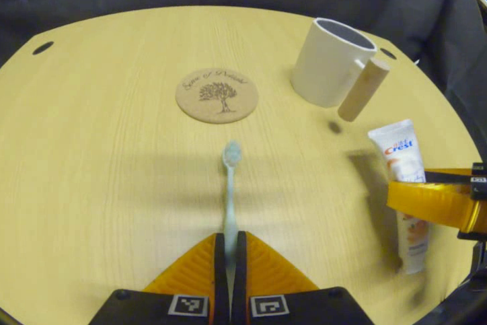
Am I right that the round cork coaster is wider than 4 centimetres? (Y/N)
Y

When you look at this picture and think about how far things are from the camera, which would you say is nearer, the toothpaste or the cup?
the toothpaste

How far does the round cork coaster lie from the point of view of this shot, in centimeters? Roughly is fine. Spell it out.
twenty-four centimetres

